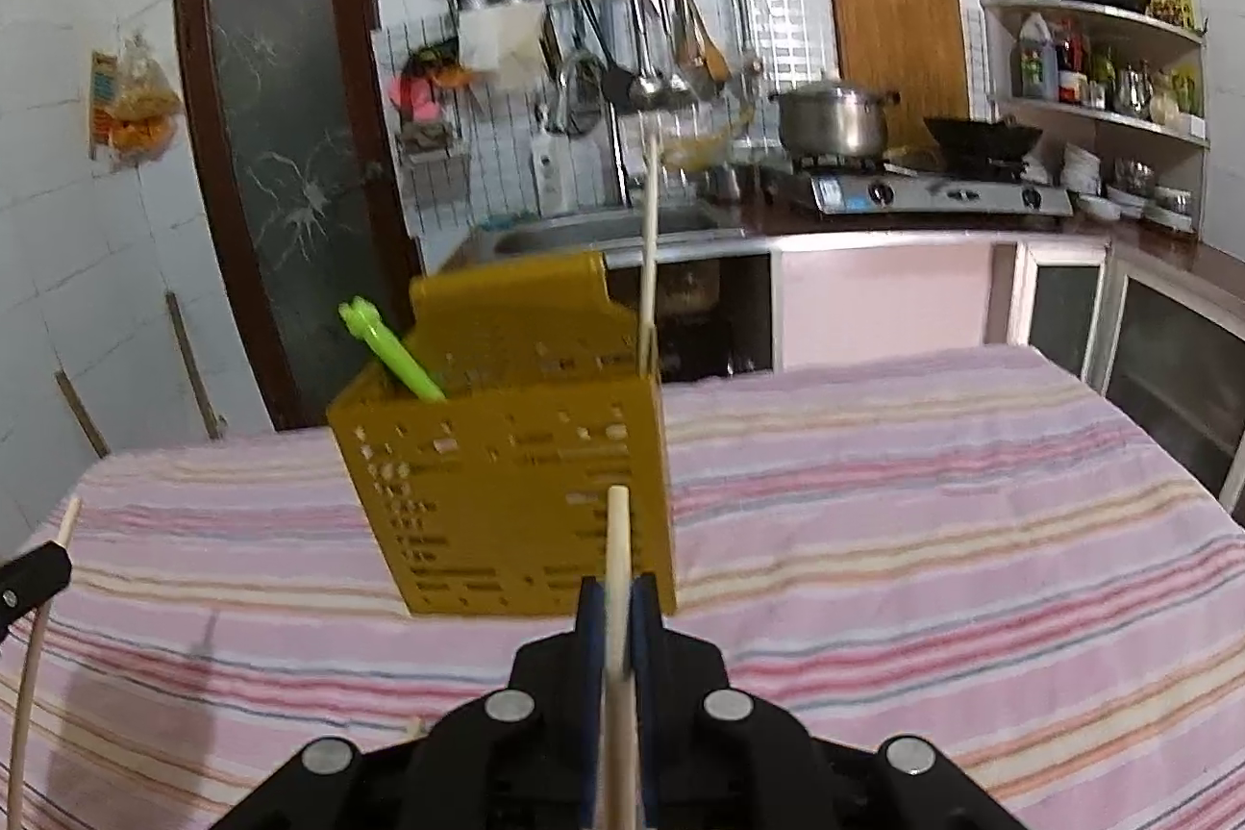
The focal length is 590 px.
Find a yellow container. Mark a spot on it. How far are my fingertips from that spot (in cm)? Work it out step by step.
Where the fingertips would meet: at (618, 600), depth ~ 12.9 cm
Yellow container: at (480, 488), depth ~ 26.7 cm
Forward = object depth - fingertip depth = 26.7 - 12.9 = 13.8 cm
Right of the fingertips ~ -6.2 cm
Down from the fingertips ~ -1.3 cm
Total distance = sqrt(forward**2 + right**2 + down**2) = sqrt(13.8**2 + (-6.2)**2 + (-1.3)**2) = 15.2 cm
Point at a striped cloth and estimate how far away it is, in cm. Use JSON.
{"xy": [950, 549], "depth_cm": 29.3}
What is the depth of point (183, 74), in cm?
114.2
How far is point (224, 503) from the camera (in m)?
0.421
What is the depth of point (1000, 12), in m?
1.157
